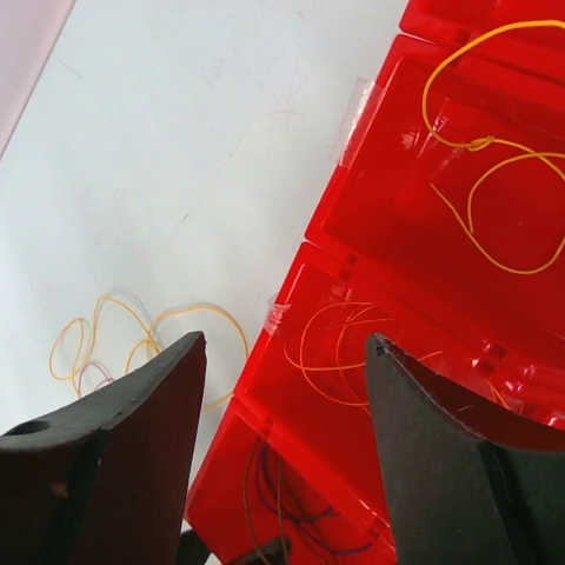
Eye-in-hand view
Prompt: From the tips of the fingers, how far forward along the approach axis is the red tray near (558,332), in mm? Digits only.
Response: 63

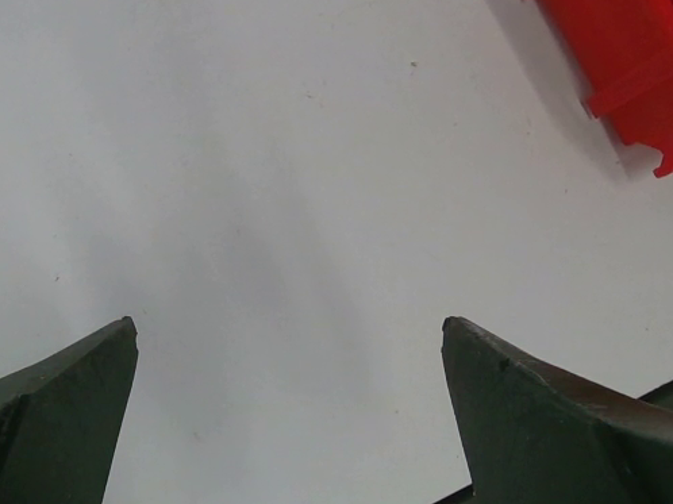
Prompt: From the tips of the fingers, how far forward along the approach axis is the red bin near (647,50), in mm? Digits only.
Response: 185

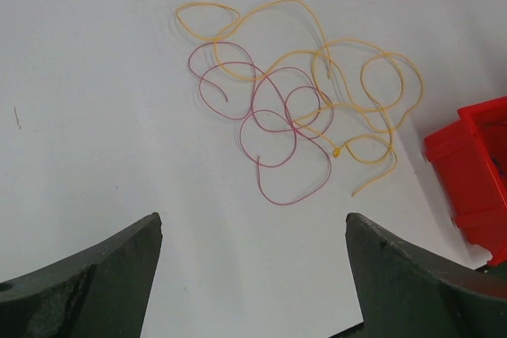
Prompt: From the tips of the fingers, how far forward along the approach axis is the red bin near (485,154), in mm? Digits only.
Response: 178

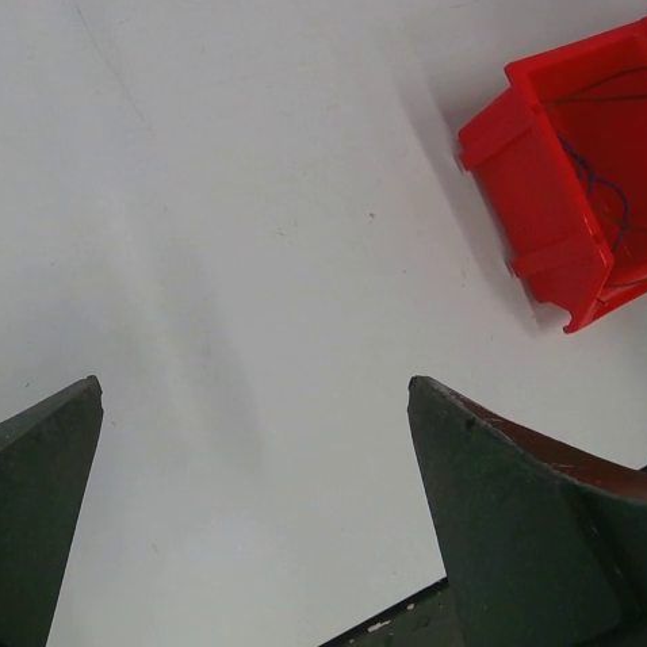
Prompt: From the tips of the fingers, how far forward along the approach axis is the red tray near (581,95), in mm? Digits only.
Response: 310

